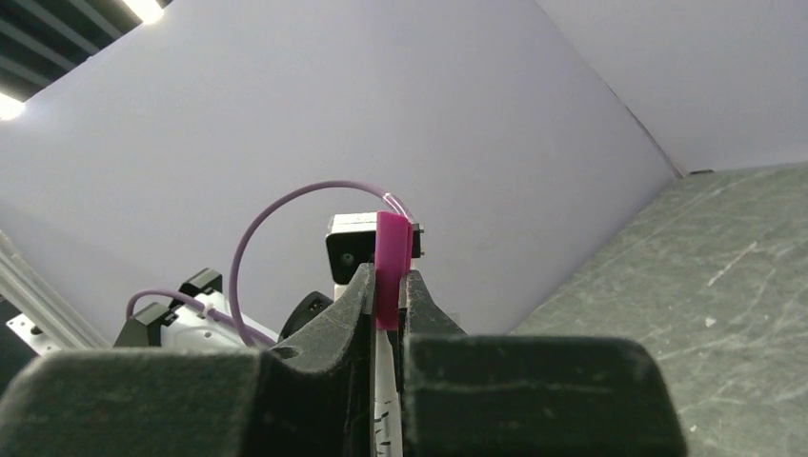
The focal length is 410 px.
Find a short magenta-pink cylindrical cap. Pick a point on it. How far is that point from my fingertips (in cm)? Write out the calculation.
Where the fingertips would meet: pixel (395, 278), depth ~ 14.9 cm
Short magenta-pink cylindrical cap: pixel (392, 258), depth ~ 14.3 cm
Ahead = object depth - fingertip depth = 14.3 - 14.9 = -0.6 cm
Right of the fingertips ~ -0.1 cm
Down from the fingertips ~ -0.8 cm
Total distance = sqrt(ahead**2 + right**2 + down**2) = sqrt((-0.6)**2 + (-0.1)**2 + (-0.8)**2) = 1.0 cm
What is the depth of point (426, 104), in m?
0.77
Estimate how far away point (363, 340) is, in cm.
10.3
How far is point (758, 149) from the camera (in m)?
0.62
